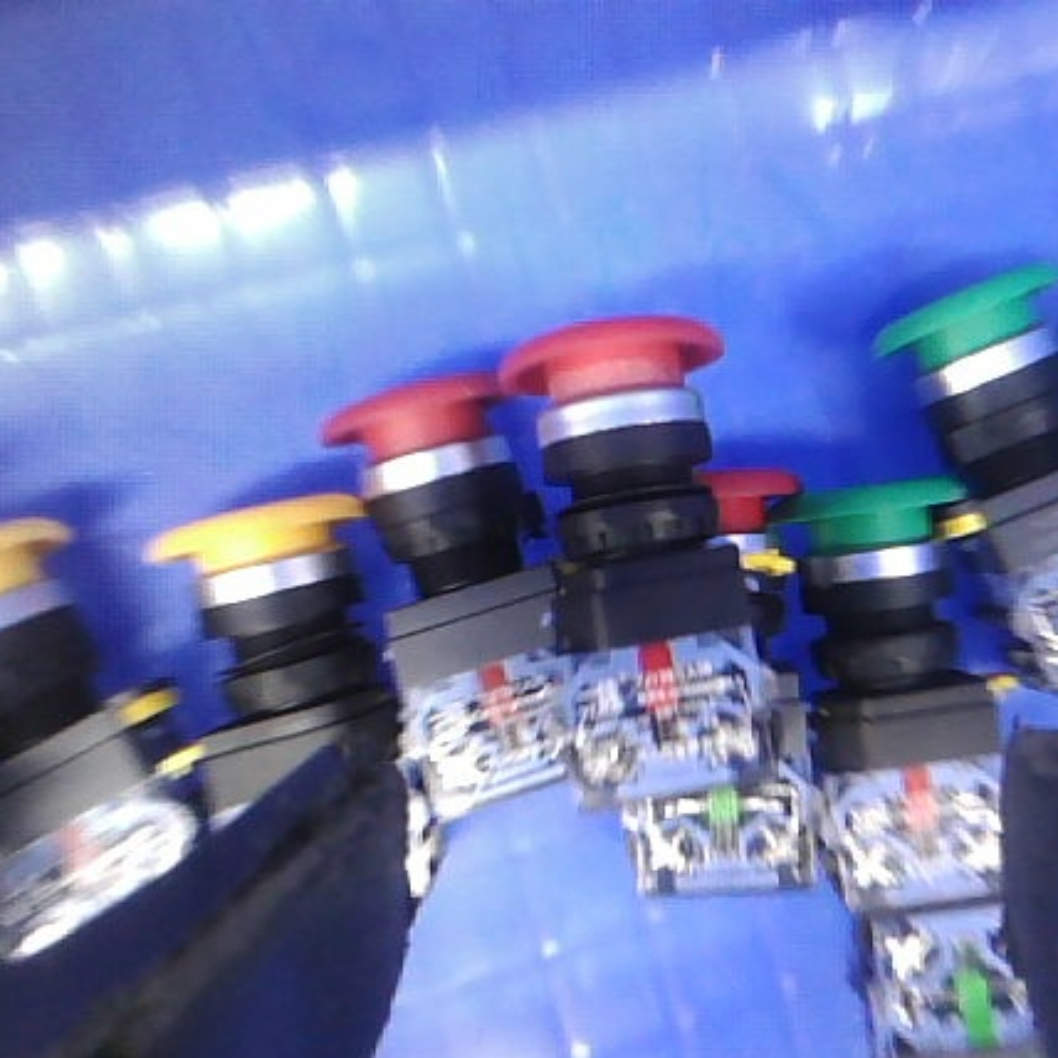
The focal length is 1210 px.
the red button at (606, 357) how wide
1.2 centimeters
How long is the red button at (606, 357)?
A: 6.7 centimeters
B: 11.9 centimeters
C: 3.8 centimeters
C: 3.8 centimeters
